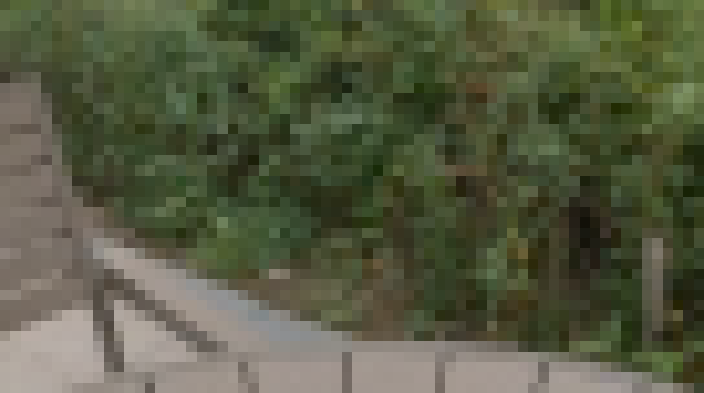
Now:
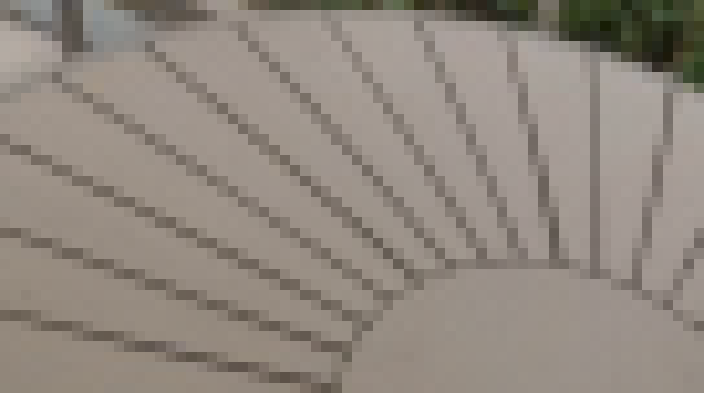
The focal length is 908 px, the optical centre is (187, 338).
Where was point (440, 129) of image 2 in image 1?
out of view
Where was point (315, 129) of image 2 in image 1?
out of view
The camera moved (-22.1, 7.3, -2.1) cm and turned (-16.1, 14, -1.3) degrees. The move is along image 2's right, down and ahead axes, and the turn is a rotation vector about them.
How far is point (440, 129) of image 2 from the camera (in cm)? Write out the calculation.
Match in image 1: out of view, so can't triangulate
Depth by eye ≈ 56.1 cm
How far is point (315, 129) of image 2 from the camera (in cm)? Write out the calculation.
Match in image 1: out of view, so can't triangulate
Depth by eye ≈ 55.1 cm
